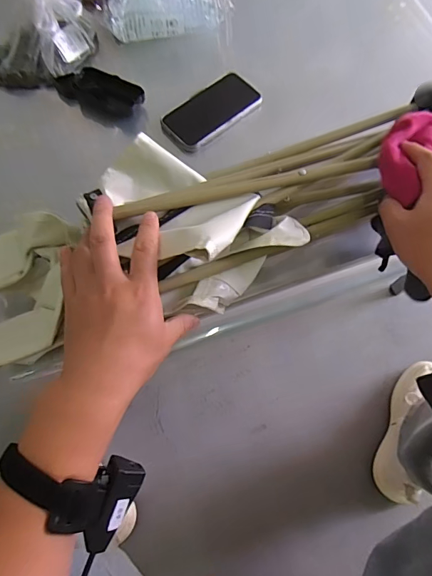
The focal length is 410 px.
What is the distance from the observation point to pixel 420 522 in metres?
0.457

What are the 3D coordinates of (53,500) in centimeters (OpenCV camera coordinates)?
(-11.8, 15.4, 29.4)

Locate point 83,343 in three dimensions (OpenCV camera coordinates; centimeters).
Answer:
(-11.0, 4.6, 33.7)

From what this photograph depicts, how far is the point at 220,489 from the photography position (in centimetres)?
85.2

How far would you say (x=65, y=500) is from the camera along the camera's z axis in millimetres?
296

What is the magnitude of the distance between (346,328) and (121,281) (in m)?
0.725

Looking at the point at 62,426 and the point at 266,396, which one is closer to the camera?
the point at 62,426

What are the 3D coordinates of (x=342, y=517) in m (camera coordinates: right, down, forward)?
(0.268, 0.486, 0.860)

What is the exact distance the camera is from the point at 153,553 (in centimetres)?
78.3

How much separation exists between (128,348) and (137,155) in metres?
0.229

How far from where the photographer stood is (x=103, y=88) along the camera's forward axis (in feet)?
2.027

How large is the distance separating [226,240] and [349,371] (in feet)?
2.252

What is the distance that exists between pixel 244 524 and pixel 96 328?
0.690m

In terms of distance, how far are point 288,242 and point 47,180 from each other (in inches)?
16.64

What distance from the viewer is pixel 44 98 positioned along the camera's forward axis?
2.212 feet

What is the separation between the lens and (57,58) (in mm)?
616

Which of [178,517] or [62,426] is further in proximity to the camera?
[178,517]

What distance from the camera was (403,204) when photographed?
1.387 ft

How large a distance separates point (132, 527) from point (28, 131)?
0.758m

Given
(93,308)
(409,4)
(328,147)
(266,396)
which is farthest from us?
(266,396)

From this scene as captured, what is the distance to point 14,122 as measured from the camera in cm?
64.5

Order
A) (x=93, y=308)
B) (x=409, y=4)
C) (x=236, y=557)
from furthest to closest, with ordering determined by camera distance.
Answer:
(x=236, y=557) > (x=409, y=4) > (x=93, y=308)

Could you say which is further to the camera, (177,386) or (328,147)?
(177,386)
